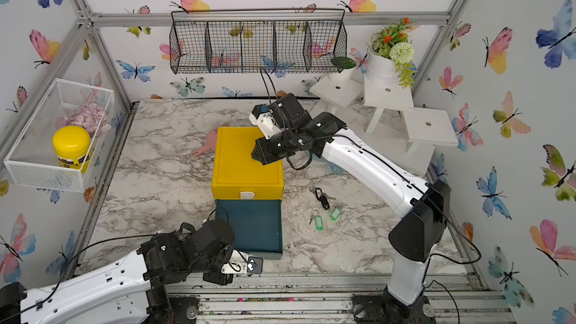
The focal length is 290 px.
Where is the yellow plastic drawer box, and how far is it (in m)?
(240, 175), 0.763 m
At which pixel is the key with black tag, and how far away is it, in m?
(324, 199), 0.959 m
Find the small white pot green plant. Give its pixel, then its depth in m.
(342, 66), 1.036 m
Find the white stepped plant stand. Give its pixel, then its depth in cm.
(378, 98), 94.0 cm
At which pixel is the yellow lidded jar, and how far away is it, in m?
(72, 144), 0.642 m
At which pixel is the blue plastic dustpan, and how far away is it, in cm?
(338, 171), 100.7 cm
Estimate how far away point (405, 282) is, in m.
0.601
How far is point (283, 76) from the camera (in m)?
1.199
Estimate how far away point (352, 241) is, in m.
0.875
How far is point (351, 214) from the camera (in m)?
0.932
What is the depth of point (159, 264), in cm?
51.2
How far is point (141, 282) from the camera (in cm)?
48.6
